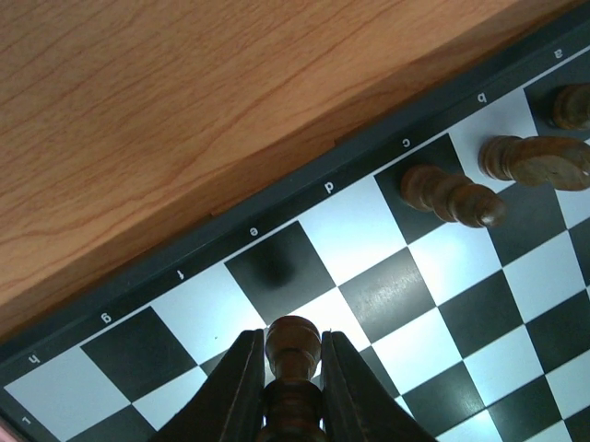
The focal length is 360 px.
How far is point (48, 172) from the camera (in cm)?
13.1
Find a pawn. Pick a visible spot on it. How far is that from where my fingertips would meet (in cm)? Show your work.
Where the fingertips would meet: at (294, 352), depth ≈ 9.5 cm
Pawn: at (464, 202), depth ≈ 10.0 cm
Ahead = object depth − fingertip depth = 10.0 − 9.5 = 0.5 cm
Right of the fingertips ≈ 4.7 cm
Down from the fingertips ≈ -4.0 cm
Distance = √(ahead² + right² + down²) = √(0.5² + 4.7² + (-4.0)²) = 6.2 cm
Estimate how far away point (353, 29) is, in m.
0.132
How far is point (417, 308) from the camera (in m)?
0.148
